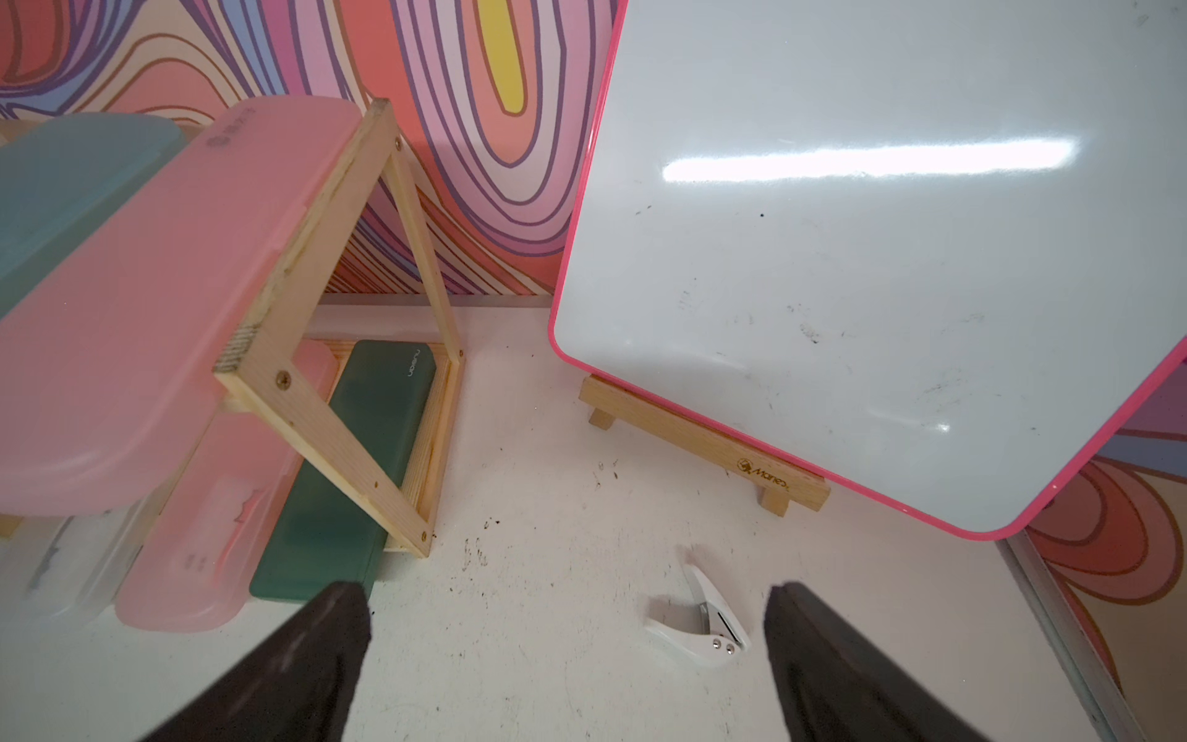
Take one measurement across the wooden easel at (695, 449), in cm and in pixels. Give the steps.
True size: about 19.2 cm
Edge pixels: (579, 397), (821, 506)
Size in the image = sqrt((821 - 579)^2 + (506 - 397)^2) = 265 px
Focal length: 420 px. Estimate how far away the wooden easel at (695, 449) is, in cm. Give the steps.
Depth = focal length * true size / size in the image = 420 * 19.2 / 265 = 30.4 cm
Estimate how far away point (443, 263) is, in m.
0.475
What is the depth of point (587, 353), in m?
0.352
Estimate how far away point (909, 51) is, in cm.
22.2
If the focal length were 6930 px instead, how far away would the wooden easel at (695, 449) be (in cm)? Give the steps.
Depth = focal length * true size / size in the image = 6930 * 19.2 / 265 = 502.1 cm
